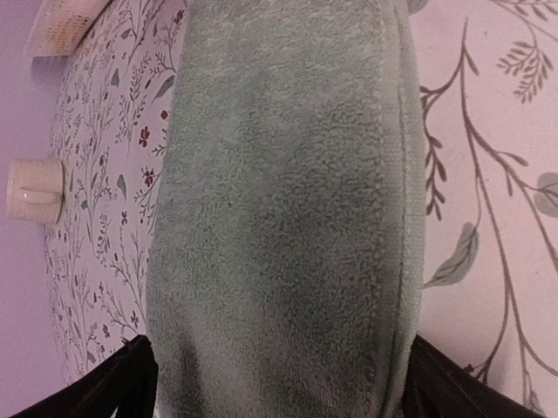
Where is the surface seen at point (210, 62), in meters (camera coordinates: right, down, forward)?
(-0.037, -0.079, 0.150)

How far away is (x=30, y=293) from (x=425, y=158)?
627 mm

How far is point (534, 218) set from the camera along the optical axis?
7.2 cm

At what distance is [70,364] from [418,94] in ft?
1.85

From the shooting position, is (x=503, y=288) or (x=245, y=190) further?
(x=245, y=190)

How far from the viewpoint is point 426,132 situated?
3.77 inches

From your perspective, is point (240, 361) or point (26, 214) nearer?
point (240, 361)

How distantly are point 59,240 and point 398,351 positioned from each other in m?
0.46

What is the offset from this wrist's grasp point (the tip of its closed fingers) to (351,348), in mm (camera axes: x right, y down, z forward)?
(27, 1, 4)

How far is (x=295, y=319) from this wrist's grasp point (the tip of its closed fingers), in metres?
0.02

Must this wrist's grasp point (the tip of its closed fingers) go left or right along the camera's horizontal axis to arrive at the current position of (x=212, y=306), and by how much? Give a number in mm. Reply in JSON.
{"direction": "left", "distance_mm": 30}

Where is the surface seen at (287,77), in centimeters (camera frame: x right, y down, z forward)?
(0.5, -5.5, 12.0)

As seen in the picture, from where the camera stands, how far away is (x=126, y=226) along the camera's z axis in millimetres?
218

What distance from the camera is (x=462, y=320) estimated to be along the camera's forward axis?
0.08 m

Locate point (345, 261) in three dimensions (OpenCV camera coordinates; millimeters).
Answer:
(24, 20, 102)

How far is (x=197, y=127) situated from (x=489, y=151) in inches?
5.28

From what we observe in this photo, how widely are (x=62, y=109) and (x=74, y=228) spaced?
0.27m

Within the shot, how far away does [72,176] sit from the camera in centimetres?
33.1

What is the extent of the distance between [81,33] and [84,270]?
0.41m

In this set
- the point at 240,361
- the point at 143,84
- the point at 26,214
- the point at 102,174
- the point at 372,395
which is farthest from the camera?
the point at 26,214

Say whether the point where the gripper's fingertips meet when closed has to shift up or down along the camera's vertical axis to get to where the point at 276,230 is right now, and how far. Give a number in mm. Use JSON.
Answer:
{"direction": "up", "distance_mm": 42}

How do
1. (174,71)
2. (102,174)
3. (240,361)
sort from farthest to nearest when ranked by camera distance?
(102,174), (174,71), (240,361)

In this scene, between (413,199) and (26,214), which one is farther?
(26,214)

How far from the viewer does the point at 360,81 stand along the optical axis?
0.10 metres

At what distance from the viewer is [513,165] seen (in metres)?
0.08

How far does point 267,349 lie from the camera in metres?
0.12

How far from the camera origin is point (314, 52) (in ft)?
0.37
